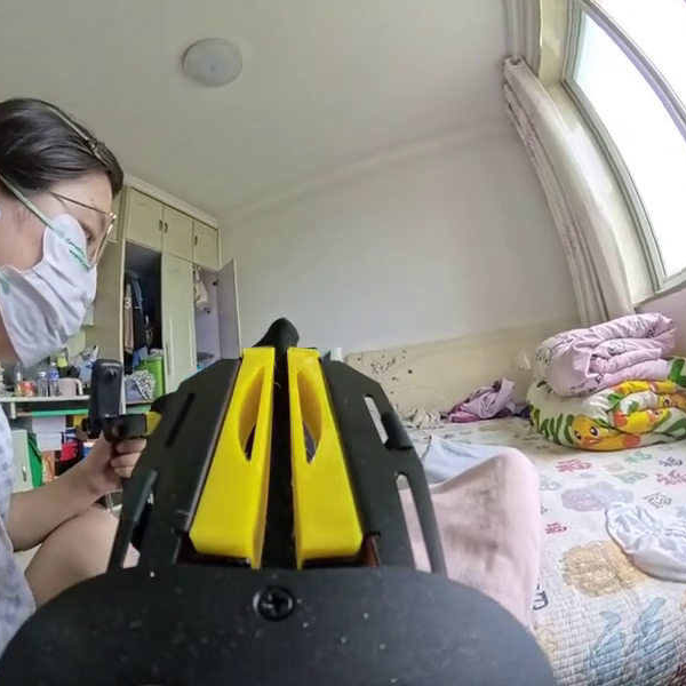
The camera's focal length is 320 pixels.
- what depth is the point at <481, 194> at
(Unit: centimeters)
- about 258.1 centimeters
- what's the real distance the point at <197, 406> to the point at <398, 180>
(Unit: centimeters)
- about 324.6 centimeters
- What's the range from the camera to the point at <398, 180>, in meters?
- about 2.868 meters
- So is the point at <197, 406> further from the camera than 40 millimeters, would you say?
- yes
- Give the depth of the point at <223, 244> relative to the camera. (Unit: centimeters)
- about 349.2 centimeters
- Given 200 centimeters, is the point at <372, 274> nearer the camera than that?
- no
